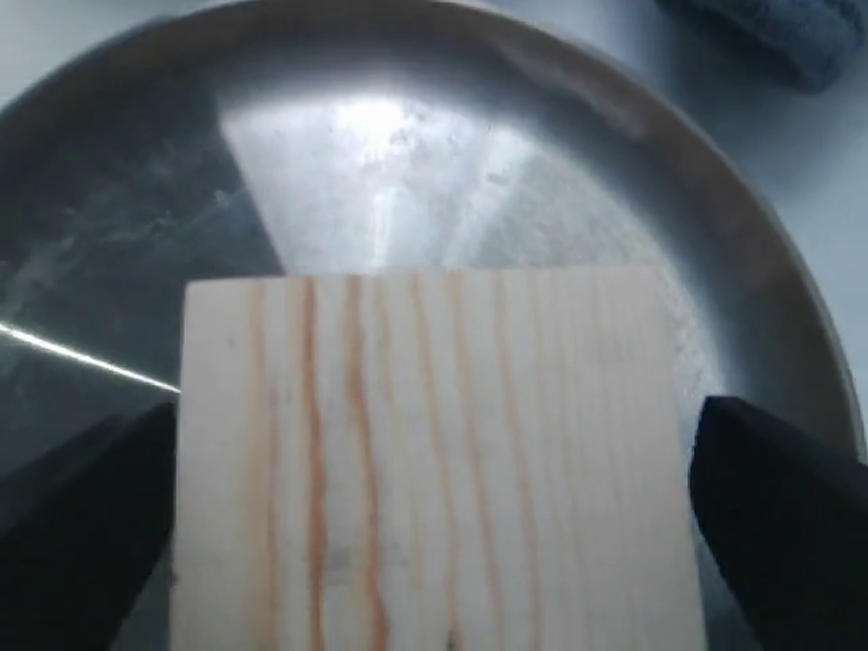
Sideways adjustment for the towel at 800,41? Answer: Right by 10.0cm.
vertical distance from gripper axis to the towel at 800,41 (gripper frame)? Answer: Up by 7.2cm.
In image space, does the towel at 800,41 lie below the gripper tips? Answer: No.
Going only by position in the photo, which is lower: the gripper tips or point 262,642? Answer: Point 262,642.
